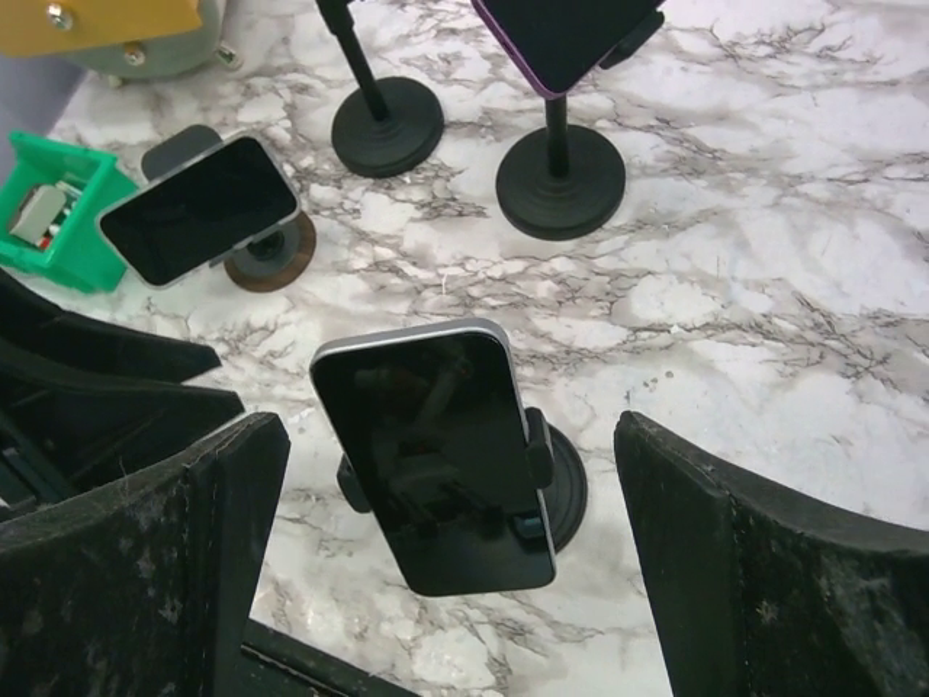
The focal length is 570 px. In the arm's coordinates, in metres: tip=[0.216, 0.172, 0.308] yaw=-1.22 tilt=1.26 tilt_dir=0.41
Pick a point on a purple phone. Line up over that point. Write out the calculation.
Purple phone: pixel (556, 39)
Spot straight below the gripper: (494, 476)
Error right in the image ≈ 0.040 m
Error up in the image ≈ 0.214 m
Image right, in the arm's axes = (cos(yaw), sin(yaw)) = (cos(-1.22), sin(-1.22)) = (0.344, -0.939)
Image up, in the arm's axes = (-sin(yaw), cos(yaw)) = (0.939, 0.344)
Move = error right × image right + error up × image up = 0.040 × (0.344, -0.939) + 0.214 × (0.939, 0.344) = (0.215, 0.036) m
Target = tip + move = (0.216, 0.172) + (0.215, 0.036) = (0.431, 0.208) m
Length of the move = √(0.215² + 0.036²) = 0.218 m
Already lined up (within 0.02 m)? 0.218 ≥ 0.02, so no
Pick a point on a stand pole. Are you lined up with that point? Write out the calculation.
Stand pole: pixel (562, 167)
Spot straight below the gripper: (494, 476)
Error right in the image ≈ 0.038 m
Error up in the image ≈ 0.281 m
Image right, in the arm's axes = (cos(yaw), sin(yaw)) = (cos(-1.22), sin(-1.22)) = (0.344, -0.939)
Image up, in the arm's axes = (-sin(yaw), cos(yaw)) = (0.939, 0.344)
Move = error right × image right + error up × image up = 0.038 × (0.344, -0.939) + 0.281 × (0.939, 0.344) = (0.277, 0.061) m
Target = tip + move = (0.216, 0.172) + (0.277, 0.061) = (0.493, 0.233) m
Length of the move = √(0.277² + 0.061²) = 0.284 m
Lined up (within 0.02 m)? 0.284 ≥ 0.02, so no
